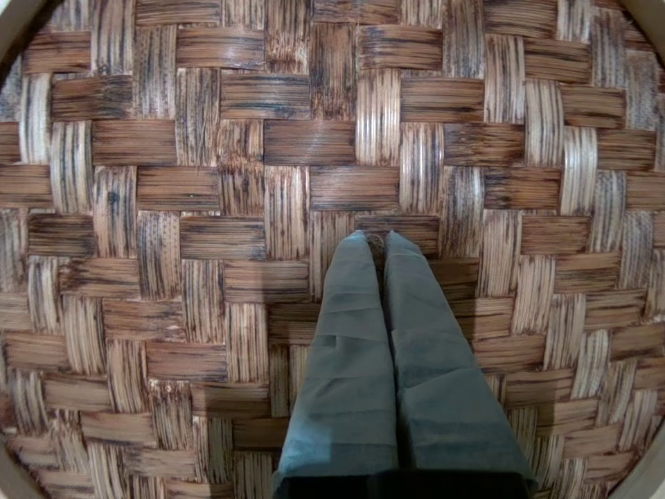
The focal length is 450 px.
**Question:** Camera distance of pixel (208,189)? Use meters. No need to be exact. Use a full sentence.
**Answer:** In camera coordinates, pixel (208,189) has a depth of 0.12 m.

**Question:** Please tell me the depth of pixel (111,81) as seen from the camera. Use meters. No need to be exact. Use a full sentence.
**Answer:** From the viewpoint of this photo, pixel (111,81) is 0.12 m away.

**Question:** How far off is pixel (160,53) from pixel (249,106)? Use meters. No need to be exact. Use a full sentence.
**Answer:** The distance of pixel (249,106) from pixel (160,53) is about 0.03 m.

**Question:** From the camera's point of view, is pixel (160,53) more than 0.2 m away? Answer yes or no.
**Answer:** no

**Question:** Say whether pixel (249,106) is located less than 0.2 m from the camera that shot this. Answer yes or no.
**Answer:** yes

